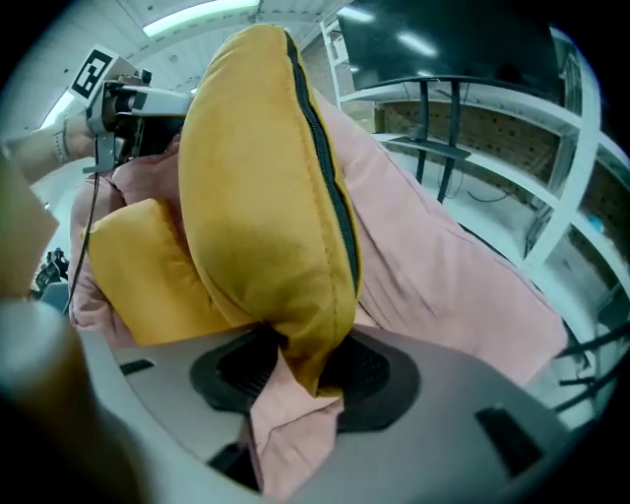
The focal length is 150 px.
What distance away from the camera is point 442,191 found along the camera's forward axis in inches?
30.13

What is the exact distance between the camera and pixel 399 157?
1.327 meters

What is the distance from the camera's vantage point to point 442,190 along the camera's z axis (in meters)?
0.762

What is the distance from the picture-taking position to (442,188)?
756 mm

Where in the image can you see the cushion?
[256,177]

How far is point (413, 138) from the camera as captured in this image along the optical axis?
2.098 feet
